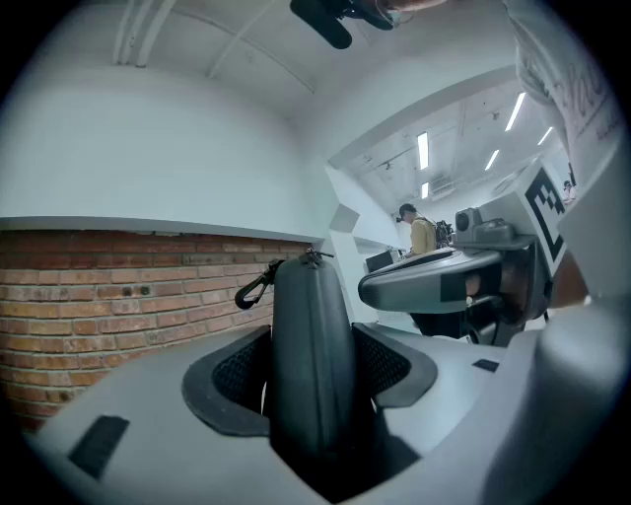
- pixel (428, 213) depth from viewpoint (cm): 424.0
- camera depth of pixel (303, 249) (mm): 1135
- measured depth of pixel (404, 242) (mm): 4457
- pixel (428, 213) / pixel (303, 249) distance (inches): 202.3
